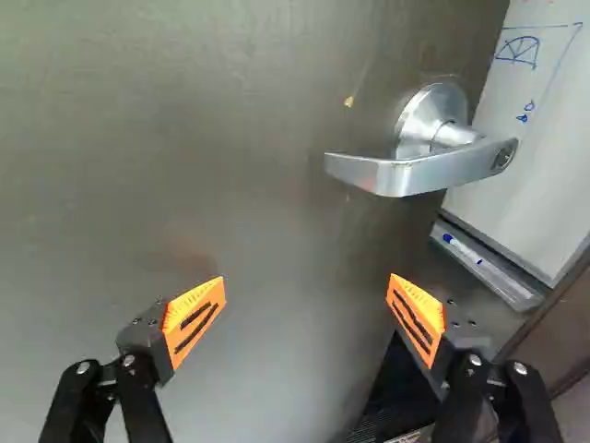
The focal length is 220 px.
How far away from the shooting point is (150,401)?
88 mm

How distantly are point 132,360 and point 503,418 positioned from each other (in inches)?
6.82

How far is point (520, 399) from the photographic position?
3.43 inches

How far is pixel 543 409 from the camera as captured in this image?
0.082m

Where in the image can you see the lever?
(415, 173)

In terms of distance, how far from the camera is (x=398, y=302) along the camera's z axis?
167 mm

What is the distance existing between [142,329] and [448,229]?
0.774 m

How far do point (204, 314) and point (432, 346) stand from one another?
150 mm

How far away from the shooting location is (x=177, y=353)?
12.7cm

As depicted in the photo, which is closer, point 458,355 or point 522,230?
point 458,355

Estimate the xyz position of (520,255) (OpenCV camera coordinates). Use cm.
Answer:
(53.0, 5.9, 53.0)

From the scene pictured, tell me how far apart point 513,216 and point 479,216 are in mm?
79

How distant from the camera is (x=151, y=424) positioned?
0.080 meters

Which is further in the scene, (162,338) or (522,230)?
(522,230)

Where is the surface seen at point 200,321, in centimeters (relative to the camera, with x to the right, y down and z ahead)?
(-7.2, 6.4, 15.6)

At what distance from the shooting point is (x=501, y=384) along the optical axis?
0.100 meters

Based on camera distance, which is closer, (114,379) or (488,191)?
(114,379)

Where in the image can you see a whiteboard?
[539,120]

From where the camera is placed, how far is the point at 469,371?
9.9cm
